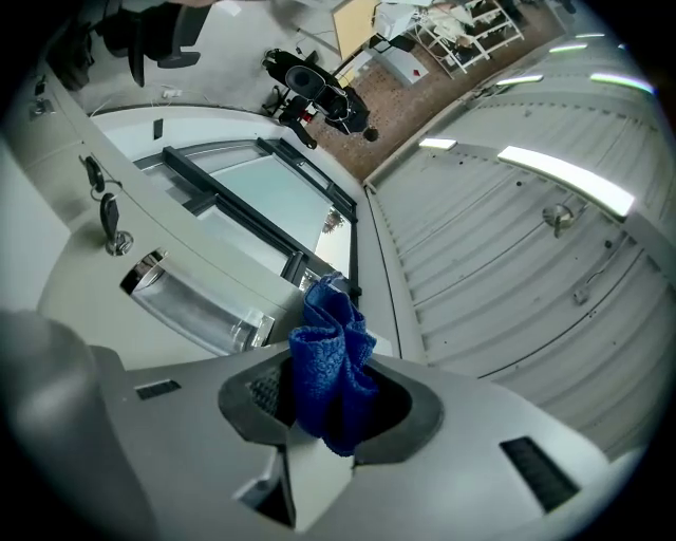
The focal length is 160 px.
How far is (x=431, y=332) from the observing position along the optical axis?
3.556ft

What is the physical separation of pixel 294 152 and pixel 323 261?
2.694 meters

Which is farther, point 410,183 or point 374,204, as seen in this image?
point 374,204

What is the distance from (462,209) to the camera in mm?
1422

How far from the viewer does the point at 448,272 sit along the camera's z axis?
1.239m

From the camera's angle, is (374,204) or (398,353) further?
(374,204)

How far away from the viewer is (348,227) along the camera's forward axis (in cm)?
260.8

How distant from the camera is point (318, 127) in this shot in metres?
3.108

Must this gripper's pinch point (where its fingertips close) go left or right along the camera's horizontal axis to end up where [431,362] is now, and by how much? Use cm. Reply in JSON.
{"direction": "right", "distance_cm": 69.3}

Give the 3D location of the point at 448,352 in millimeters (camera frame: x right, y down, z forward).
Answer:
(782, 604, 899)

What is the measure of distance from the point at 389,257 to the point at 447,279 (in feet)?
2.306

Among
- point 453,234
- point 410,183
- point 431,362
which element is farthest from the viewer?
point 410,183

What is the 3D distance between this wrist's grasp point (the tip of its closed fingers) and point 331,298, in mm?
44

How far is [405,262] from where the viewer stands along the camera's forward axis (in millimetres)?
1741

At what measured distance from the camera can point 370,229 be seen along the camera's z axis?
2335mm

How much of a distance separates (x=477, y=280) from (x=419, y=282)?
53.1 centimetres

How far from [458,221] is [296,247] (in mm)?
1644

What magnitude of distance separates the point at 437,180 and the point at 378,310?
2.181 meters

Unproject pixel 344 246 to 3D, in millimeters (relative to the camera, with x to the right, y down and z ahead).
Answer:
(117, -261, 2149)

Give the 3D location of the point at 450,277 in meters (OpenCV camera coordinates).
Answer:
(0.978, 0.098, 1.196)

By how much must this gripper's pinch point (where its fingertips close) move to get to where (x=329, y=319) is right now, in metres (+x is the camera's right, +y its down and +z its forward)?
(0.002, -0.017, -0.004)

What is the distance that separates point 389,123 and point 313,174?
2314 mm

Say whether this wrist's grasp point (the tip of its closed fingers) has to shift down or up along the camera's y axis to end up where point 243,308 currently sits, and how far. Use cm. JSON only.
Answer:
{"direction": "up", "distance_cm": 2.1}

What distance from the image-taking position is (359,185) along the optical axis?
3.527 metres

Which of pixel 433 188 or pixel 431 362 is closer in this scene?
pixel 431 362

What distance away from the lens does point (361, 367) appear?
0.256 feet

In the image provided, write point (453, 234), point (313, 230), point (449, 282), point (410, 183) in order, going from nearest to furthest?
point (449, 282) < point (453, 234) < point (313, 230) < point (410, 183)
